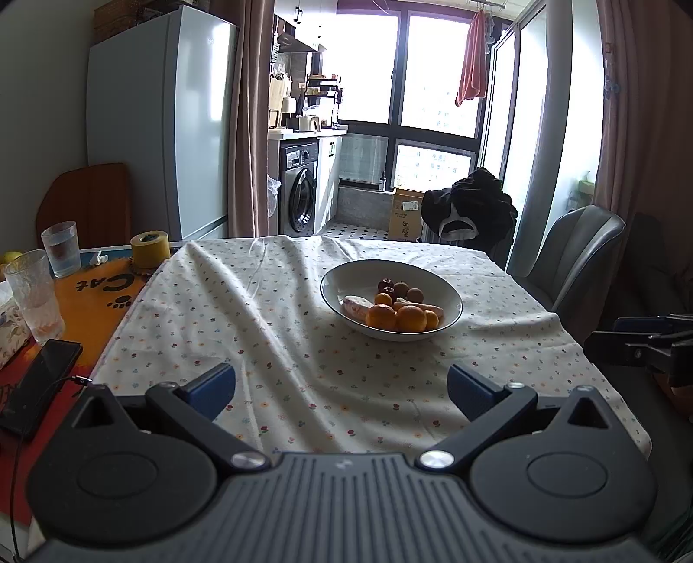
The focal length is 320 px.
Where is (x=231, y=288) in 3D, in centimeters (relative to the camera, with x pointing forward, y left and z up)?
(47.1, 16.9, 0.1)

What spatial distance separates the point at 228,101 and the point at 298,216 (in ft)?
3.402

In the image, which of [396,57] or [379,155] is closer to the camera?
[396,57]

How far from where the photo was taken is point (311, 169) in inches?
83.70

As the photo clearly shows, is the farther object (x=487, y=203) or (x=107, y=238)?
(x=487, y=203)

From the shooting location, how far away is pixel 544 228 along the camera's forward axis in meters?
1.249

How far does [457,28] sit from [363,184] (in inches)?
71.72

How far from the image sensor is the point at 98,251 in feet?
1.758

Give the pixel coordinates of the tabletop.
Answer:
(93, 312)

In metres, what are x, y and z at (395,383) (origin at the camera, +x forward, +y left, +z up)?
(0.350, -0.061, -0.106)

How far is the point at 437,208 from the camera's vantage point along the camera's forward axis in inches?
54.00

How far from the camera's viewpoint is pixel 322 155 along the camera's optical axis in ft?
7.622

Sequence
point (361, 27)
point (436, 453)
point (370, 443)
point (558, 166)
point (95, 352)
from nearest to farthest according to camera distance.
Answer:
point (436, 453) → point (370, 443) → point (95, 352) → point (558, 166) → point (361, 27)

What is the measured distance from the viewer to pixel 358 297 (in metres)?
0.469

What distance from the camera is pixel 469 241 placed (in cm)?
136.2

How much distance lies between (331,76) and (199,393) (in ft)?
10.234

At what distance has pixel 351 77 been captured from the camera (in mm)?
2560

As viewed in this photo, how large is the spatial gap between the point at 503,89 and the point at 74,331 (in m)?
2.725
